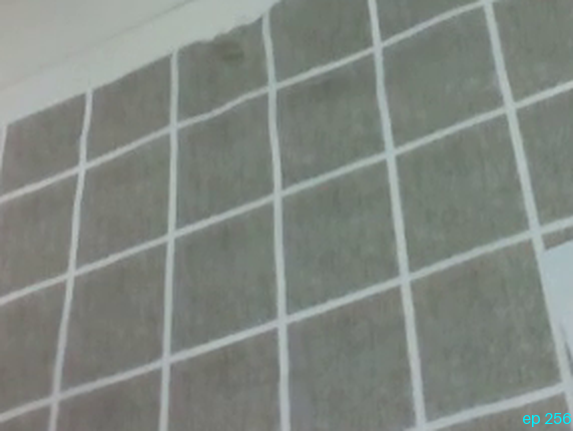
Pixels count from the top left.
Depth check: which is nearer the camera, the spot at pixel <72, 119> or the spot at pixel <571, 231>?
spot at pixel <571, 231>
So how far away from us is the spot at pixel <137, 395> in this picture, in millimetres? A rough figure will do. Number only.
359
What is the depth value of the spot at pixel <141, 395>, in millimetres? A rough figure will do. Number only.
359
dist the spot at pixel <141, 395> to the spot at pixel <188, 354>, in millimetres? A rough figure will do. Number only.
18
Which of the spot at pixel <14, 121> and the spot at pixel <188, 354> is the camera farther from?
spot at pixel <14, 121>
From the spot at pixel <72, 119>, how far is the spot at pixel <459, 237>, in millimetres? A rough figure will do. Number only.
181
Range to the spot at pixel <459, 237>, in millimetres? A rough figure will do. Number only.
333
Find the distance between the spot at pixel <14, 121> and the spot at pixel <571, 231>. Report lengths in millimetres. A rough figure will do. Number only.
242
